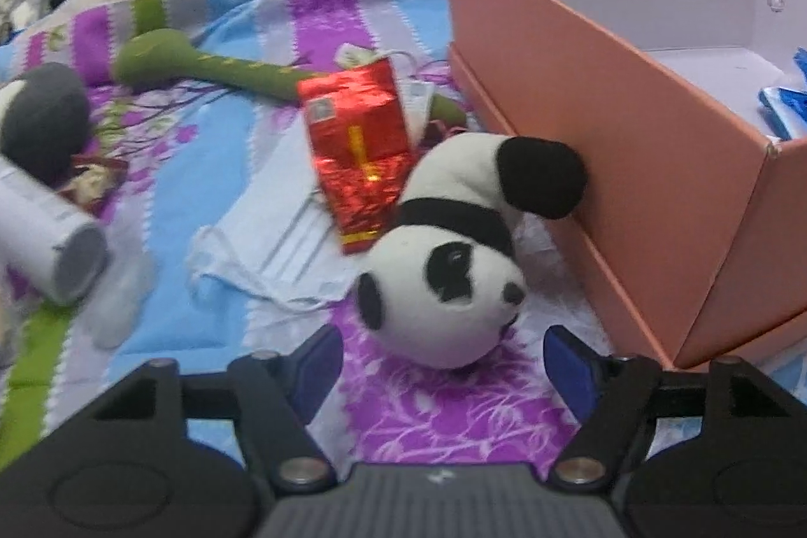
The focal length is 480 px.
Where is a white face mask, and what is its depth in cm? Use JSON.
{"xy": [274, 245], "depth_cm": 24.3}
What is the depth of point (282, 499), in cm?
5.2
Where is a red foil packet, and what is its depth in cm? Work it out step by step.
Position in the image: (363, 156)
Opposite edges: (316, 169), (410, 145)
Apparent span = sqrt((410 - 316)^2 + (169 - 145)^2) = 97 px
True span ≈ 5.3 cm
Depth = focal length * true span / apparent span = 480 * 5.3 / 97 = 26.2 cm
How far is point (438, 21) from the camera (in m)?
0.458
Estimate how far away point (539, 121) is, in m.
0.219
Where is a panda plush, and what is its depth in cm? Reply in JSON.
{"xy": [441, 288], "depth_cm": 15.5}
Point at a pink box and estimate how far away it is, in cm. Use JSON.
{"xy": [709, 239], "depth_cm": 11.2}
